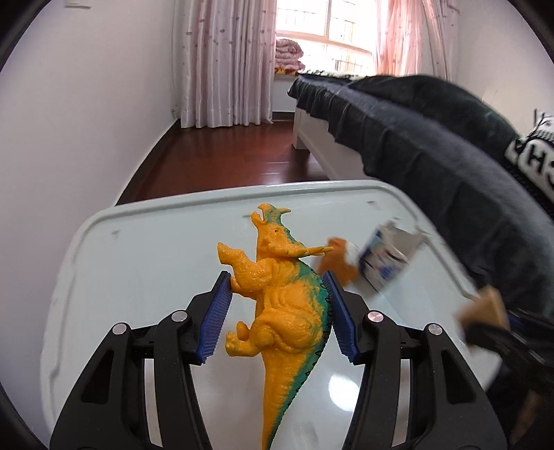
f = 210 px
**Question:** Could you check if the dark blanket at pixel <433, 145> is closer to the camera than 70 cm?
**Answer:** Yes

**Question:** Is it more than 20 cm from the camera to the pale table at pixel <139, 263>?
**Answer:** Yes

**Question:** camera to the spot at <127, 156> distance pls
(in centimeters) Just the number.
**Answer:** 83.4

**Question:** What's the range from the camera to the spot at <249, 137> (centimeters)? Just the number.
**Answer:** 155.5

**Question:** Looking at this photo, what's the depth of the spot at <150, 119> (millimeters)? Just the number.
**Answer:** 1058

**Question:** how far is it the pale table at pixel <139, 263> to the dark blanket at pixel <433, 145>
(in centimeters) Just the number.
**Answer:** 56.2

